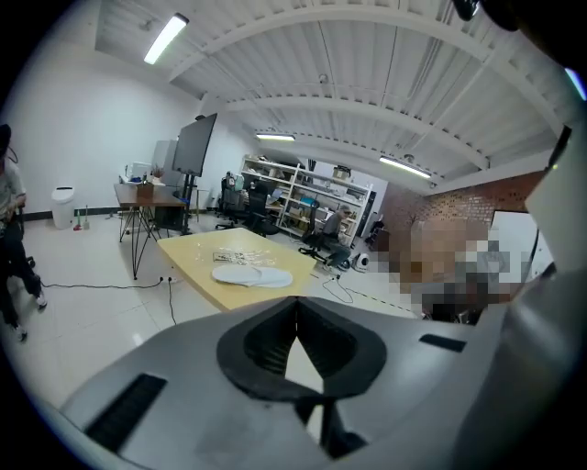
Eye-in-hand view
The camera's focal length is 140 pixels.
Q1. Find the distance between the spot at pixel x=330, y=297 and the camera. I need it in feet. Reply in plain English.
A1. The camera is 5.7 ft from the spot at pixel x=330, y=297.

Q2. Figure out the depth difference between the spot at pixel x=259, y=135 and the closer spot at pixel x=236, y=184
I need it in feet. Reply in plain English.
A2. By about 2.6 ft.

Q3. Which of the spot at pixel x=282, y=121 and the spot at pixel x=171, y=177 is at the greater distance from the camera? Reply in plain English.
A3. The spot at pixel x=282, y=121, I'd say.

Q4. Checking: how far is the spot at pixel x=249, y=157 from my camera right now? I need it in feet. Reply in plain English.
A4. Maybe 13.4 ft.

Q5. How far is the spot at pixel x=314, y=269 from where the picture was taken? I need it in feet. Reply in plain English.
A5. I'd estimate 7.9 ft.

